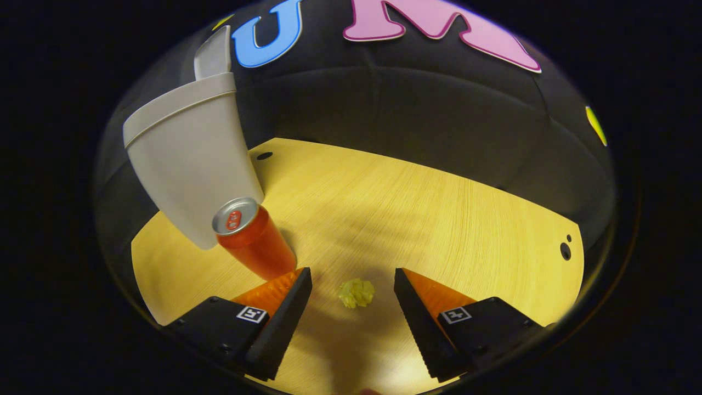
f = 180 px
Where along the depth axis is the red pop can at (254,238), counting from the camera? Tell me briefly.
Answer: 13.2 cm, roughly.
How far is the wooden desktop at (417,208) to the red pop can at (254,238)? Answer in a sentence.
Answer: I'd say 24.0 cm.
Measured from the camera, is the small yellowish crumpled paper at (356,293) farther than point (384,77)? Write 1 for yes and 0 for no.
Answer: 0
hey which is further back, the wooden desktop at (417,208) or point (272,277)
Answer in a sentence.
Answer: The more distant is the wooden desktop at (417,208).
